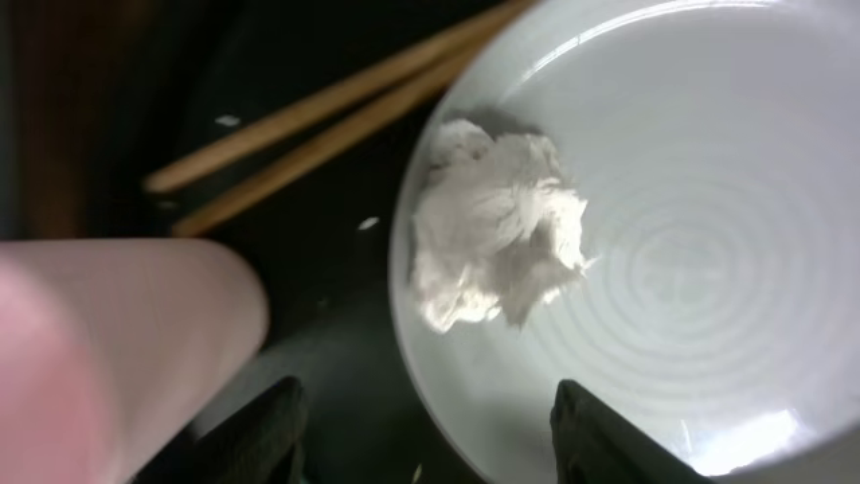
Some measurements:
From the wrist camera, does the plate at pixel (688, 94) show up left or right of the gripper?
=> right
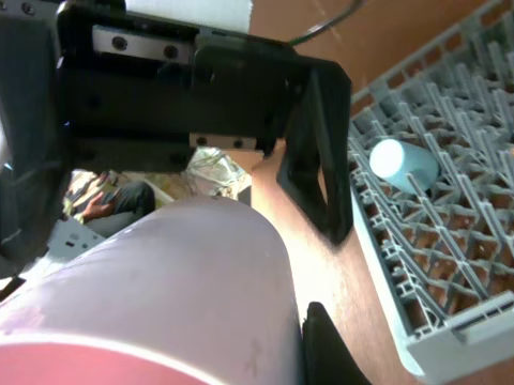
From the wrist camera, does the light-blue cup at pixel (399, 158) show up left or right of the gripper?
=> right
